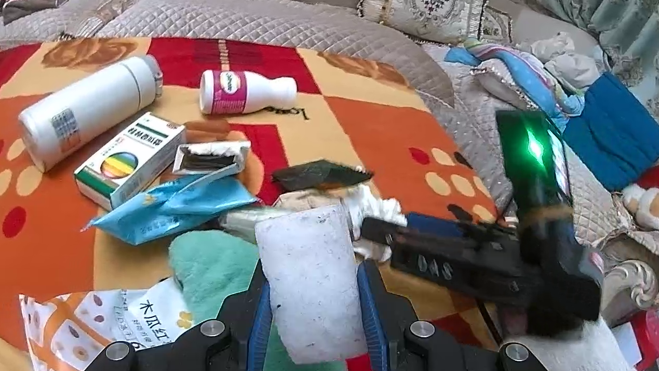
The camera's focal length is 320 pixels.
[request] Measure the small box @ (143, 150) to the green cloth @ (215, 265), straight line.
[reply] 142 millimeters
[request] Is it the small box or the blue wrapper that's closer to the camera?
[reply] the blue wrapper
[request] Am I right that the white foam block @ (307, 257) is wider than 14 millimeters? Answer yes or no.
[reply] yes
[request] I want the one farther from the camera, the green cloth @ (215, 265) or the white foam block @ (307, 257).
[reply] the green cloth
